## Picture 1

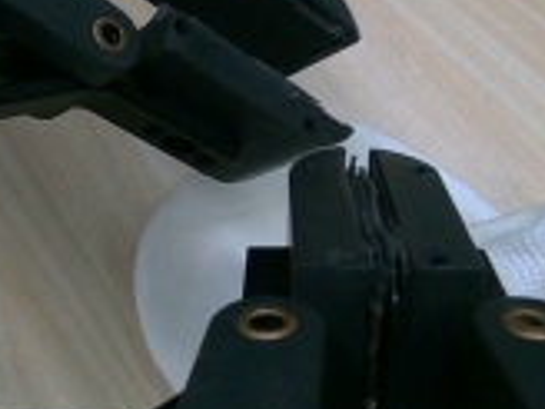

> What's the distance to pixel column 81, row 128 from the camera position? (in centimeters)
17.0 cm
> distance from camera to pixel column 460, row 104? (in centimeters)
18.1 cm
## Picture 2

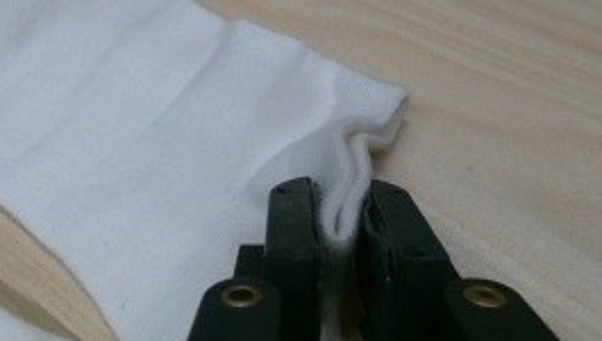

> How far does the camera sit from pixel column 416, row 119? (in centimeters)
13.1 cm
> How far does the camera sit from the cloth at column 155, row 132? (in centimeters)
11.7 cm
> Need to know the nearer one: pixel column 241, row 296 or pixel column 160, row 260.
Pixel column 241, row 296
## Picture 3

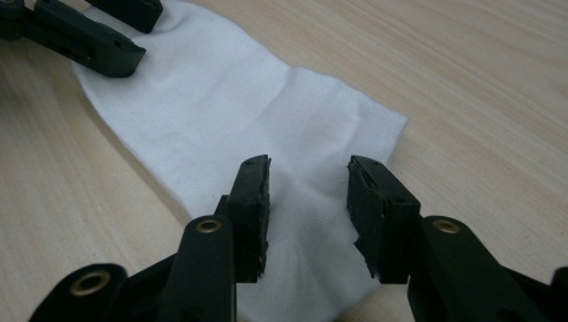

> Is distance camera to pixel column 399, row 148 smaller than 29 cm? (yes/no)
Yes
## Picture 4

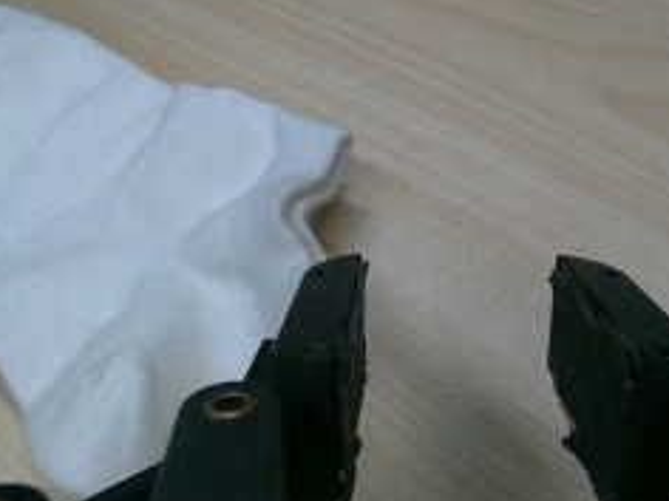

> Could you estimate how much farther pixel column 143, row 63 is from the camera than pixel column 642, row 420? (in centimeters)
13.0 cm
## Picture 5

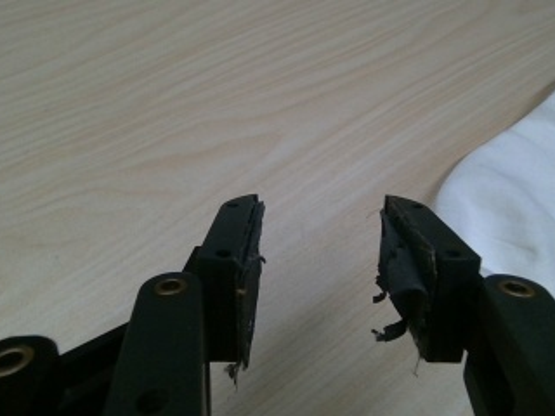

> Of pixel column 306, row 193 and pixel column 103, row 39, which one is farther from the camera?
Pixel column 103, row 39
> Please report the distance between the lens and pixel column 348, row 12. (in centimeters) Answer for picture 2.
15.0 cm
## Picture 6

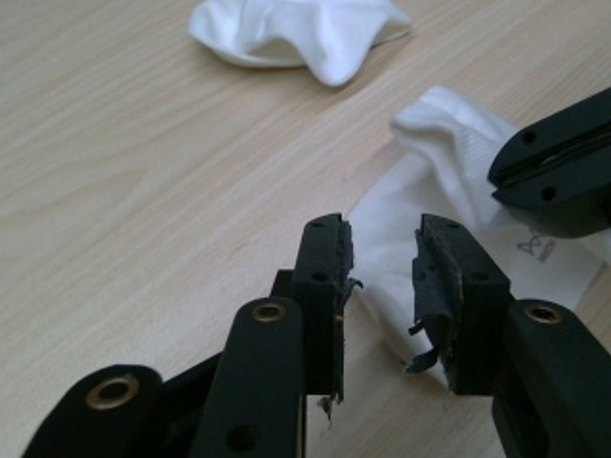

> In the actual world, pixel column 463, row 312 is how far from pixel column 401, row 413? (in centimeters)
6.7 cm
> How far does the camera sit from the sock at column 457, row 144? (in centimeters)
11.9 cm
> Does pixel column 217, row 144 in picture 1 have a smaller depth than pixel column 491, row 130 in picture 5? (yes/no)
Yes
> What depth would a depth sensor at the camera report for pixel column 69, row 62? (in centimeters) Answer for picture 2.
13.6 cm
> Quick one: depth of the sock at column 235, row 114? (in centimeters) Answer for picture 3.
12.1 cm
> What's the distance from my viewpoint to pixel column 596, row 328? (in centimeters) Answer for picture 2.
10.4 cm
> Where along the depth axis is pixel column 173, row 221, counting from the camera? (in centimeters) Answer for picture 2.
10.0 cm
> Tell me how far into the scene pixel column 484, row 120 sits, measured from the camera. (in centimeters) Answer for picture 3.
13.3 cm
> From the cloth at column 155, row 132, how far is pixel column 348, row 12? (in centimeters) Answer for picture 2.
7.0 cm
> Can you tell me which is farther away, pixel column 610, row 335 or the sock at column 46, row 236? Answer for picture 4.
The sock at column 46, row 236
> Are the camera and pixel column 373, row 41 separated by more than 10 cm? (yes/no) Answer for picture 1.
Yes
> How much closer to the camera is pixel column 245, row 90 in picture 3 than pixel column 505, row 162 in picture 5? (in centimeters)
4.0 cm
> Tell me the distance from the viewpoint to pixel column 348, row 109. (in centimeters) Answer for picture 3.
10.6 cm
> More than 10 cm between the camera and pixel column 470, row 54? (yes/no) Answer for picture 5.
Yes
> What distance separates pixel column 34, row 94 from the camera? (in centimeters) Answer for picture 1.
9.1 cm
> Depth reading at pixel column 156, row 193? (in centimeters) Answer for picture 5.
16.5 cm
